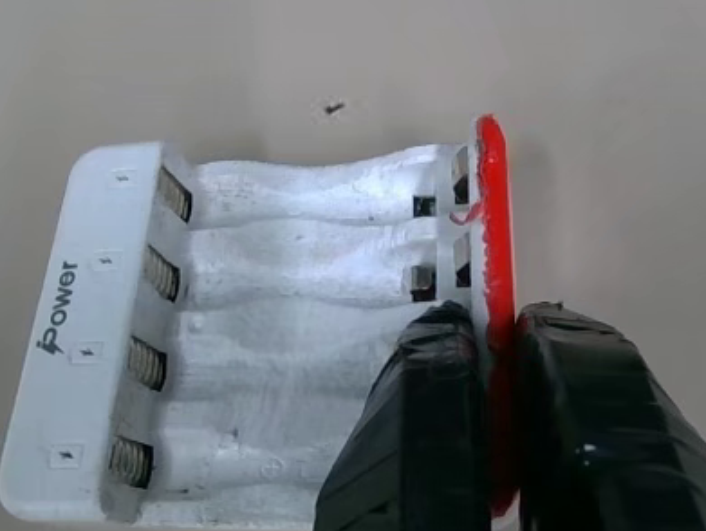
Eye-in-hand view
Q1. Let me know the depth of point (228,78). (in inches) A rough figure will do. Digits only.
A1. 6

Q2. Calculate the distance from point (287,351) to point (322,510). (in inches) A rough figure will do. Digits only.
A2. 2

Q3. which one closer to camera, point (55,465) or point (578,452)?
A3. point (578,452)

